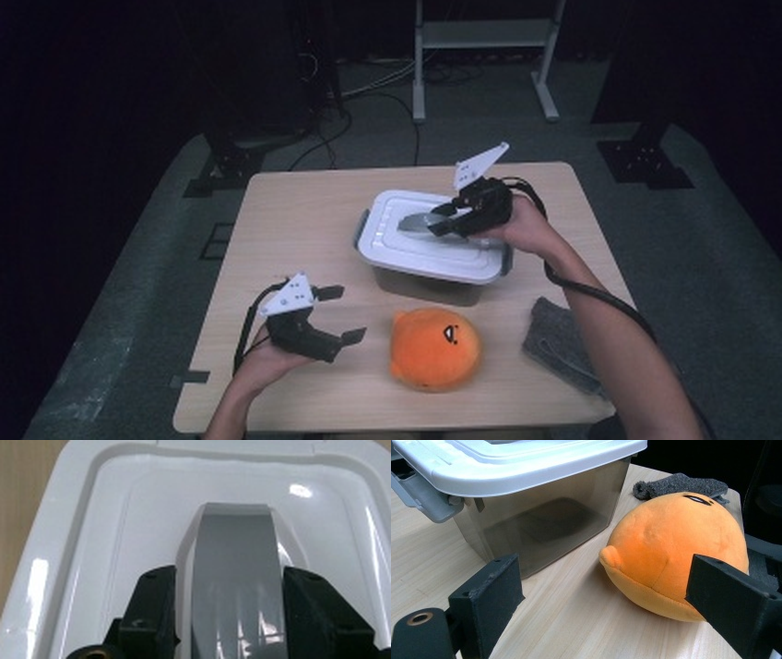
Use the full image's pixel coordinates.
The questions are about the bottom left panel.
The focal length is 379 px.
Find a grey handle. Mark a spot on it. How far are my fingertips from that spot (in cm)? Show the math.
Where the fingertips would meet: at (220, 590), depth ≈ 11.2 cm
Grey handle: at (233, 621), depth ≈ 8.9 cm
Forward = object depth - fingertip depth = 8.9 - 11.2 = -2.3 cm
Right of the fingertips ≈ 0.1 cm
Down from the fingertips ≈ 0.6 cm
Straight-line distance = sqrt(forward^2 + right^2 + down^2) = sqrt((-2.3)^2 + 0.1^2 + 0.6^2) = 2.4 cm
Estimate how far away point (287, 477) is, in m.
0.197
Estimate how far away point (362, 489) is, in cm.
19.4
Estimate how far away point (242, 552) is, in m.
0.104
